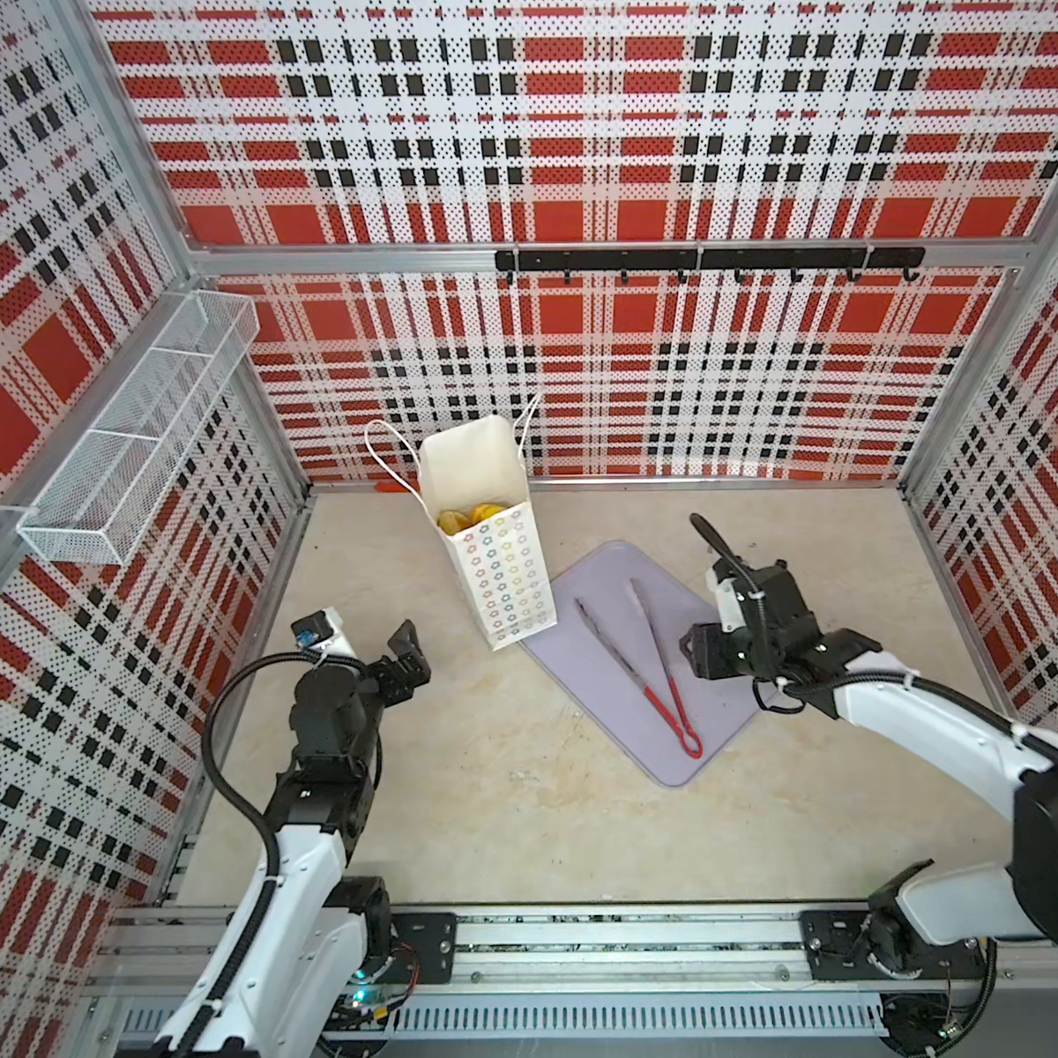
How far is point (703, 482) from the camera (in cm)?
130.7
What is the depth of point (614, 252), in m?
0.91
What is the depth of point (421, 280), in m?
0.96
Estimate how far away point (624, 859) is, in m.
0.82
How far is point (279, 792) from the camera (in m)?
0.62
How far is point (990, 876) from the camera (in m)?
0.52
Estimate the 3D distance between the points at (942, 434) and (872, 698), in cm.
76.4
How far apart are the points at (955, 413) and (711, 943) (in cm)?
91.4
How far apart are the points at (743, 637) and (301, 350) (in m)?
0.82
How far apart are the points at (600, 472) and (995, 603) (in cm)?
71.2
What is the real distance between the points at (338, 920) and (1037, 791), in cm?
60.8
